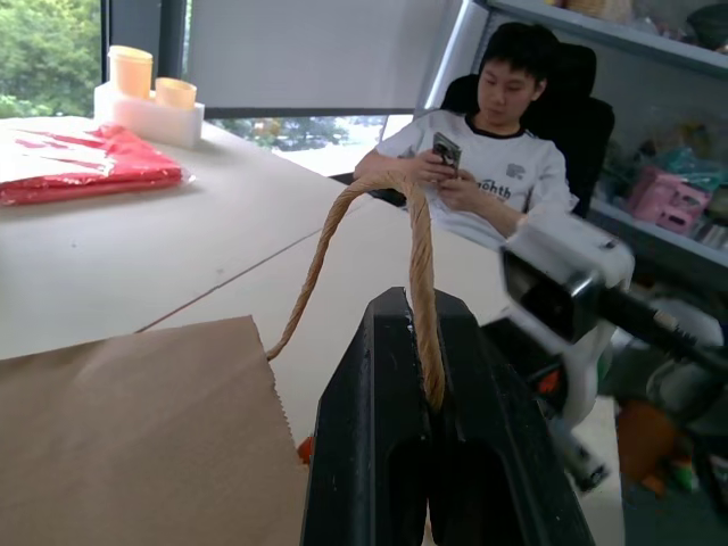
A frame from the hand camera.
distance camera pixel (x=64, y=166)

Around 46.9cm.

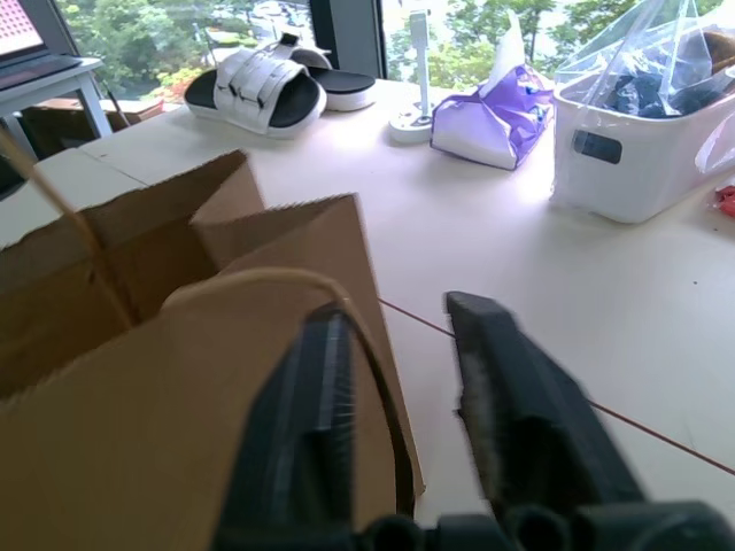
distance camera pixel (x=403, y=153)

Around 49.9cm.

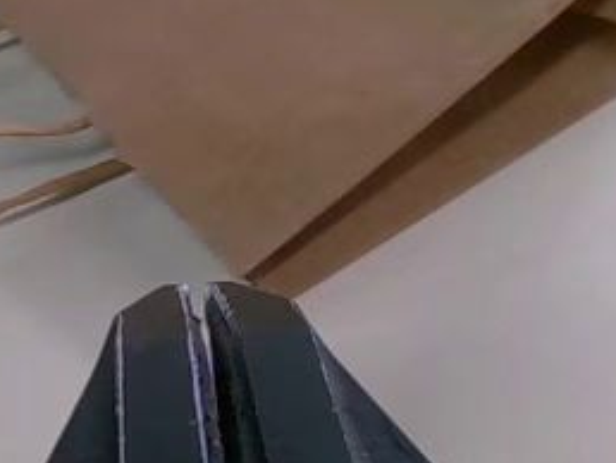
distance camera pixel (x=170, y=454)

Around 6.7cm.

